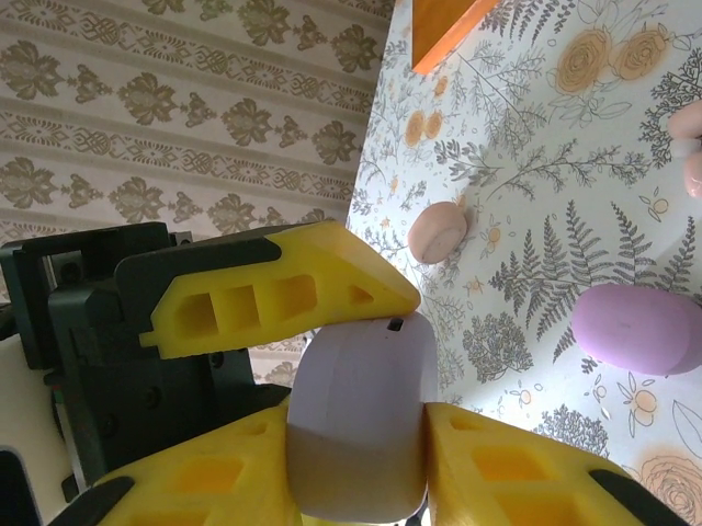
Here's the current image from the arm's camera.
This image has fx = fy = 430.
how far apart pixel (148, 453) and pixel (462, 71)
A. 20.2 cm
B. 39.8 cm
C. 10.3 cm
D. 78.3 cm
B.
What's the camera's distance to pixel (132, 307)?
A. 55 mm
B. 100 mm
B.
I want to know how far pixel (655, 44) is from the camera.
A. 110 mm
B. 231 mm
B.
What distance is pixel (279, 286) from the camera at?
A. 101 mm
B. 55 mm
A.
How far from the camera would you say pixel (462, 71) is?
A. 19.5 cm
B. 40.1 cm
B.
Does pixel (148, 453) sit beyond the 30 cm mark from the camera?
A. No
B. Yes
A.
